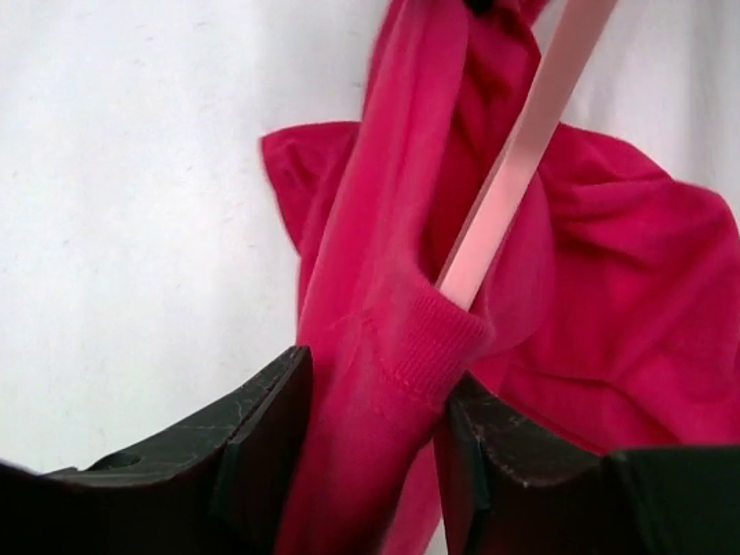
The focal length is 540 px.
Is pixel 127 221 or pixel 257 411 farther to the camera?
pixel 127 221

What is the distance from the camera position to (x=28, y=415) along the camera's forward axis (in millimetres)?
422

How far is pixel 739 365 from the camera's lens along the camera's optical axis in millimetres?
251

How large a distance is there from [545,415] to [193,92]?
0.312 meters

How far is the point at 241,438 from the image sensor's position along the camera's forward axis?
0.276ft

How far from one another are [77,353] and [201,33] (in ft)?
0.818

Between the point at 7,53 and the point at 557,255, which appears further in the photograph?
the point at 7,53

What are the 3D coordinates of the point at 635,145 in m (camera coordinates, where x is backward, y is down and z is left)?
(-0.280, -0.070, -0.140)

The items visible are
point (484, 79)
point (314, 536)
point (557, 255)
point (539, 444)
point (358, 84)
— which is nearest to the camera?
point (539, 444)

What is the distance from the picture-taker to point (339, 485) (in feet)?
0.368

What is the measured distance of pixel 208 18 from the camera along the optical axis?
38.1 centimetres

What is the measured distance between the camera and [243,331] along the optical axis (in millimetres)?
358

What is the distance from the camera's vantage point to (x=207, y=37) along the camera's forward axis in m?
0.381

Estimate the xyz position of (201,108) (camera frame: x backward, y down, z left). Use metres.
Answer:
(-0.379, -0.116, 0.116)

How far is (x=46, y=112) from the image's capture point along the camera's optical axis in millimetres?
430

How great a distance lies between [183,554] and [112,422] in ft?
1.247

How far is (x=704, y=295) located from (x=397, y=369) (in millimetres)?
206

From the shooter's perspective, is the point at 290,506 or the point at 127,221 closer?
the point at 290,506

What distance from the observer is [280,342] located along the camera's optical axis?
348 millimetres

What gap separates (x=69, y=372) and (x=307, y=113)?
0.264 m

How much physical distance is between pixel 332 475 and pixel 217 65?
0.337 metres

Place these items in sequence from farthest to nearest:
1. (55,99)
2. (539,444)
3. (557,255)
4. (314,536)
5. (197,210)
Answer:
(55,99) > (197,210) > (557,255) > (314,536) > (539,444)

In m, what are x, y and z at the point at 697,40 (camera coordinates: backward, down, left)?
(-0.273, -0.121, -0.168)
